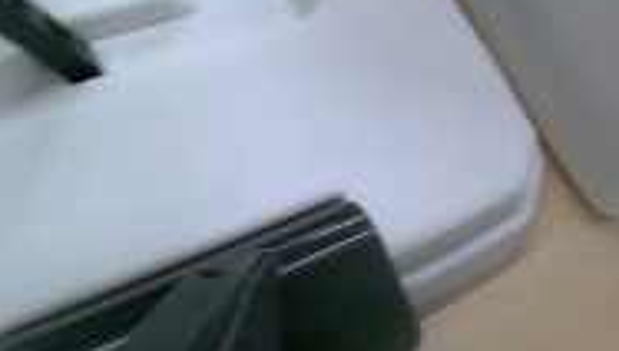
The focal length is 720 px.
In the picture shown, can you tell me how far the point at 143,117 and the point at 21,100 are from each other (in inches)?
0.90

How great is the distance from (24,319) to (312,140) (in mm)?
64

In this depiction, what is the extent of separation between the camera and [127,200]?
0.478 feet

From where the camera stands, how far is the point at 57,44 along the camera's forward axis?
150 millimetres

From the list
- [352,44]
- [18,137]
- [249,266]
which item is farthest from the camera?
[352,44]

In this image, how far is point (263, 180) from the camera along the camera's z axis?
5.95 inches

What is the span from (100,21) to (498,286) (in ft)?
0.350

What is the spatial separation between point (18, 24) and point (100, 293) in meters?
0.050

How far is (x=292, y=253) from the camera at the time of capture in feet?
0.432

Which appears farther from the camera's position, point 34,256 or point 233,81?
point 233,81

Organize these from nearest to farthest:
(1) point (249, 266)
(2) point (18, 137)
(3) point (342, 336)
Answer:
(1) point (249, 266)
(3) point (342, 336)
(2) point (18, 137)

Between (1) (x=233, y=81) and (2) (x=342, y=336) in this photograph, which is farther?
(1) (x=233, y=81)

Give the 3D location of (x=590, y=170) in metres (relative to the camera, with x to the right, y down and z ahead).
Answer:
(0.069, -0.002, 0.169)

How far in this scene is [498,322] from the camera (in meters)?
0.166

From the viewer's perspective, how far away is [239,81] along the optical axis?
0.162 metres

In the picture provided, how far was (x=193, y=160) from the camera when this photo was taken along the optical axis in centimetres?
15.2

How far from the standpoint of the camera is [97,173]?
5.82 inches

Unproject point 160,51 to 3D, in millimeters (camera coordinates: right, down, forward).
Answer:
(-30, -26, 164)

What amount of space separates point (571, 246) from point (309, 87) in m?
0.078

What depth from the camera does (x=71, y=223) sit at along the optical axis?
0.143 meters

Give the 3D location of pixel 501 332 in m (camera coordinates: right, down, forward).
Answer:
(0.046, 0.038, 0.165)

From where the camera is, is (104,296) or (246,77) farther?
(246,77)

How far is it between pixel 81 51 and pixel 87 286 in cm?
4.8
